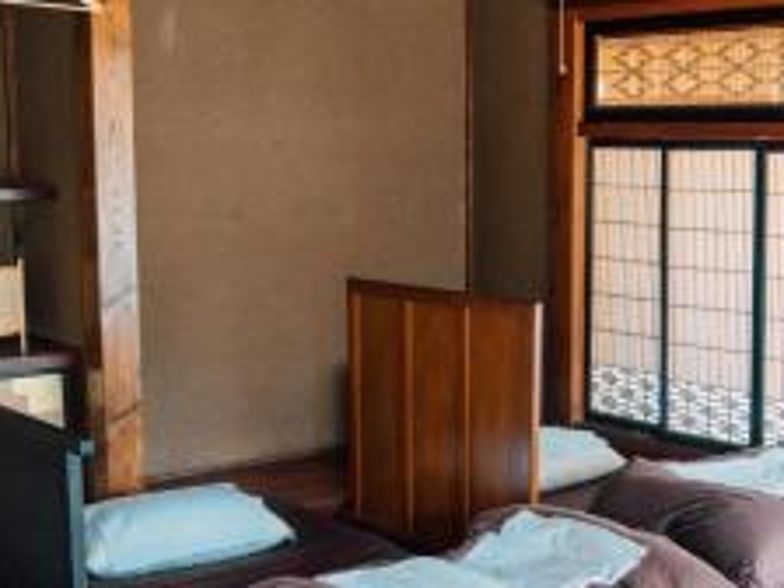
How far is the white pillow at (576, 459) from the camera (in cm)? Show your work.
Endpoints: (538, 459), (626, 459)
Physical size ~ 33.4 cm
Size in pixels = 626 - 538 = 88 px
Focal length ~ 1400 px
Depth = focal length * physical size / size in pixels = 1400 * 33.4 / 88 = 531.4 cm
